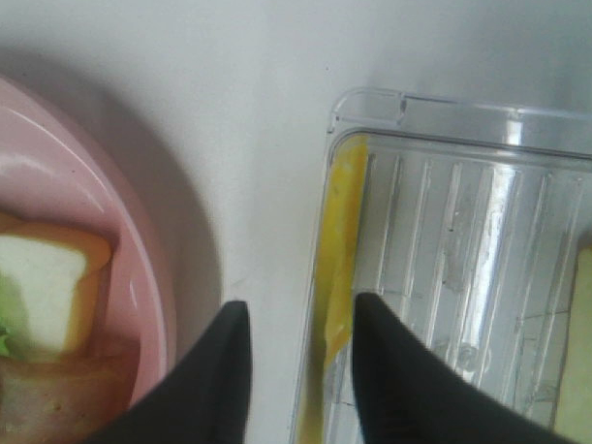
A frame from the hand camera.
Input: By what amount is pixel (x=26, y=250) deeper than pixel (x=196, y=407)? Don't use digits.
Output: Eleven centimetres
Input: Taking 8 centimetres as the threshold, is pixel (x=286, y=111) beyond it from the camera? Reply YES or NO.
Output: YES
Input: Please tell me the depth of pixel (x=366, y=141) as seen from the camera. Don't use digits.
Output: Nineteen centimetres
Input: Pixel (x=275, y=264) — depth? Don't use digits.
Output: Twenty centimetres
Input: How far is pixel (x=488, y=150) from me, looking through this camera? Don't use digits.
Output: Nineteen centimetres
